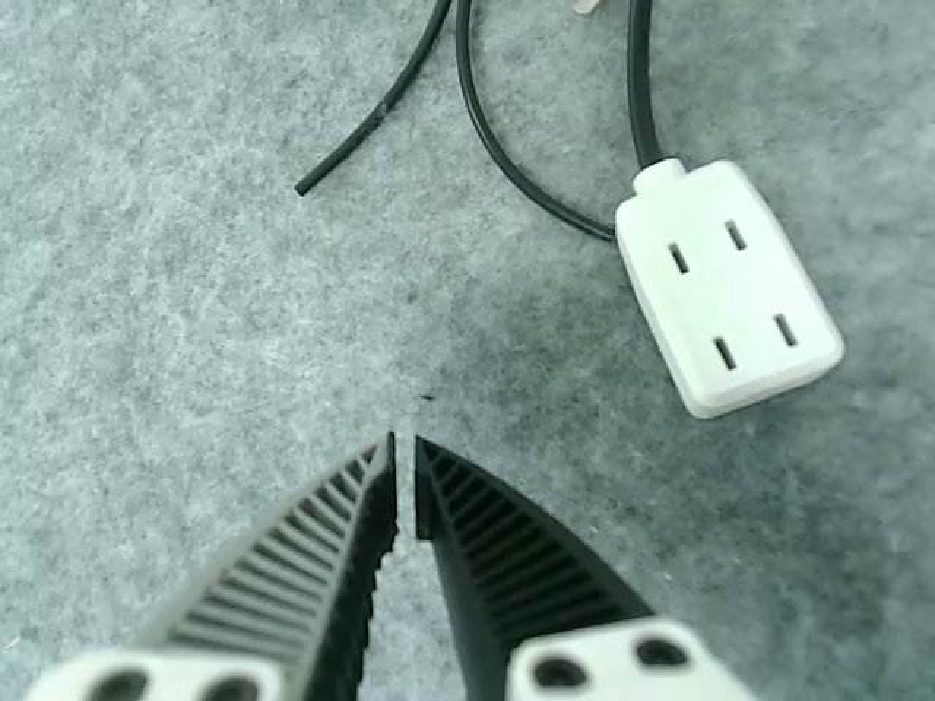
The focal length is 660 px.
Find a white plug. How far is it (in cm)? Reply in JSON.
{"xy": [741, 324], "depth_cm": 13.0}
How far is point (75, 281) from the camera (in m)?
0.203
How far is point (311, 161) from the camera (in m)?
0.186
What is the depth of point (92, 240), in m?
0.203
